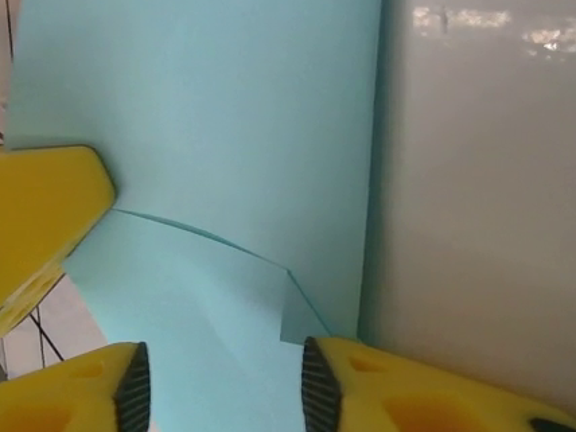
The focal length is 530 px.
[request] Relative move from jaws to the paper near [198, 24]?
[reply] Left by 0.6cm / up by 4.9cm / forward by 5.0cm.
